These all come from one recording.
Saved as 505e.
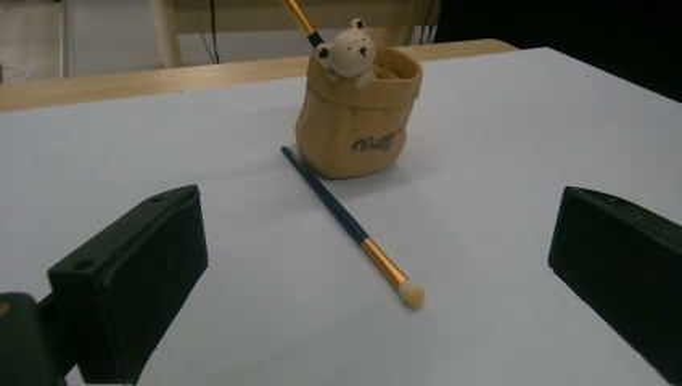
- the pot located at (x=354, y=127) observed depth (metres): 0.226
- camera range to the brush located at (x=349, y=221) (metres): 0.220
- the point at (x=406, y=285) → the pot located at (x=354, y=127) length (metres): 0.103
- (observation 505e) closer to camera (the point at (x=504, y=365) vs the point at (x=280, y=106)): point at (x=504, y=365)
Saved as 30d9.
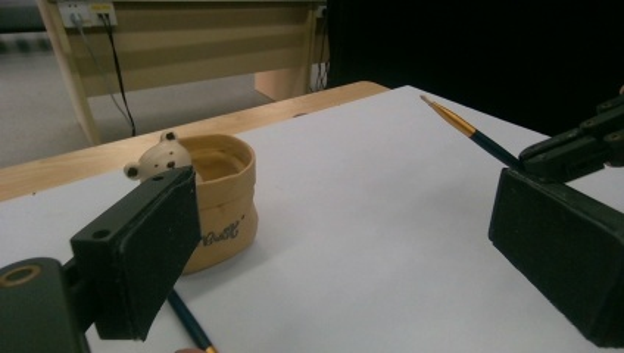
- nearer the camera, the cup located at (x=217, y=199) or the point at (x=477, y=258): cup located at (x=217, y=199)
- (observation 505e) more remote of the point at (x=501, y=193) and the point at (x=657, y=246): point at (x=501, y=193)
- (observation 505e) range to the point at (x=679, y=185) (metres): 0.317
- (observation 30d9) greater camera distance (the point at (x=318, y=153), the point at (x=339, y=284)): point at (x=318, y=153)
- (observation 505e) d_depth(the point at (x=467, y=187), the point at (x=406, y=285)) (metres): 0.085
